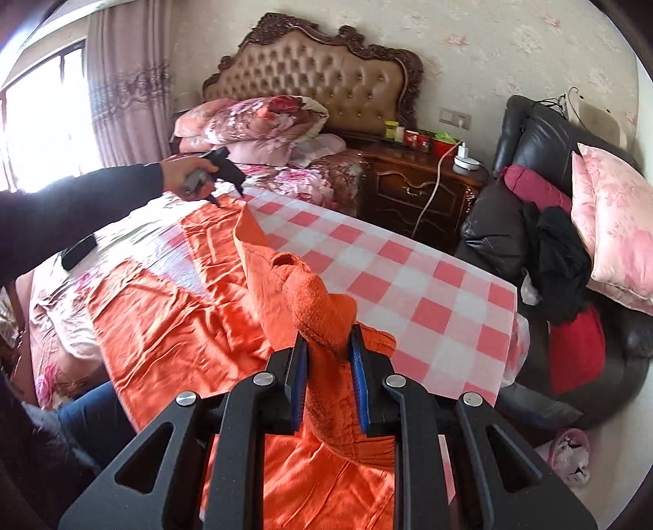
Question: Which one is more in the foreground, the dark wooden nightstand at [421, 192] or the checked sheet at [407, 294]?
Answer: checked sheet

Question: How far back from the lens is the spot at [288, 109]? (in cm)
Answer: 106.0

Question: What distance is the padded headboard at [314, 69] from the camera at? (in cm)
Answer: 120.5

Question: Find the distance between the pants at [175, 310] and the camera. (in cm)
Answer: 36.9

